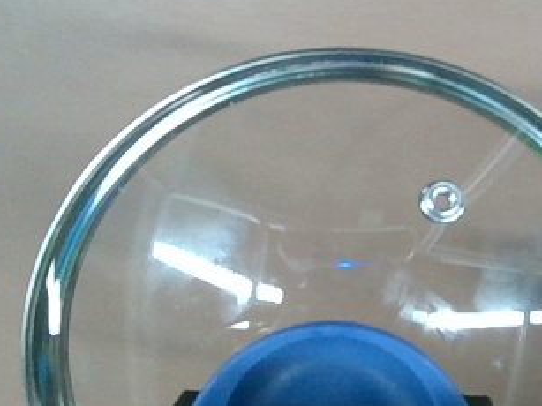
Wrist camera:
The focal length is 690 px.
[INFO] the point at (244,108) depth estimate (centimeters): 34.3
[INFO] depth reading for the point at (332,364) (centimeters): 14.0
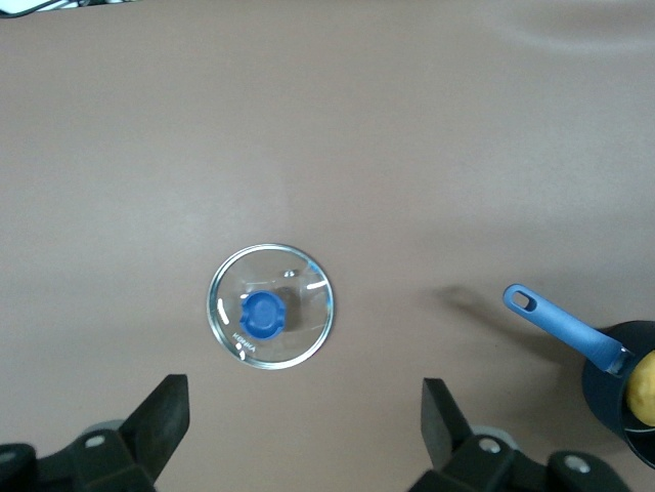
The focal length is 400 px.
[INFO] the point at (296,194) depth estimate (centimeters): 53.4
[INFO] depth reading for the lid at (271,305) (centimeters): 49.2
